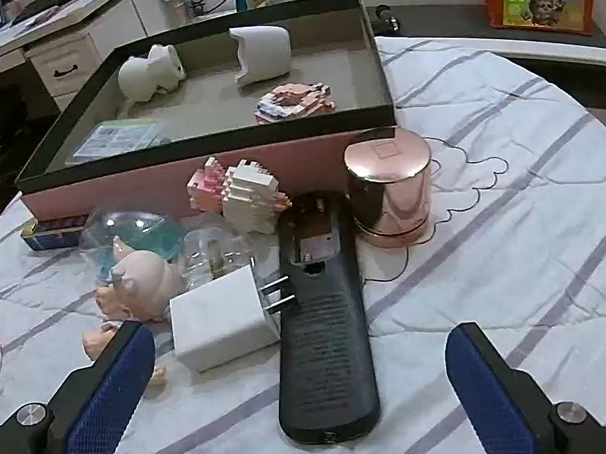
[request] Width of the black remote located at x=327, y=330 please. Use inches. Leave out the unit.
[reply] 1.6
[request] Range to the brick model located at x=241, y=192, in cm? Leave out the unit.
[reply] 23.2
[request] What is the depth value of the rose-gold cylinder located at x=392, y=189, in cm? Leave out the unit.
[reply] 20.2
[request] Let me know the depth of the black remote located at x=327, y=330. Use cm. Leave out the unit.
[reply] 19.2
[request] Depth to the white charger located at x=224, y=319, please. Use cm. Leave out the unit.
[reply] 19.5
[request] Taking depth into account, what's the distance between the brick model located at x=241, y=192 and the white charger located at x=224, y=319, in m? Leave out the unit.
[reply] 0.072
